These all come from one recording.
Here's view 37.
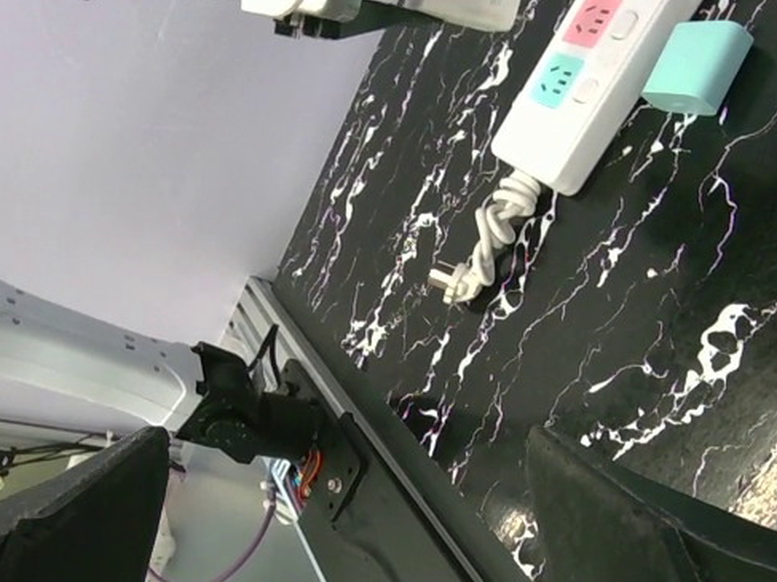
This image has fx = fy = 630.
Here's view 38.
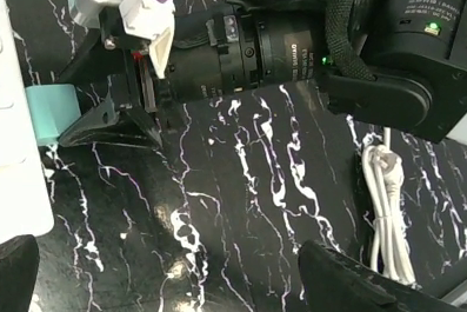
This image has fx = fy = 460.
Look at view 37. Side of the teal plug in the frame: right.
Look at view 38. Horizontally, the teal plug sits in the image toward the left.
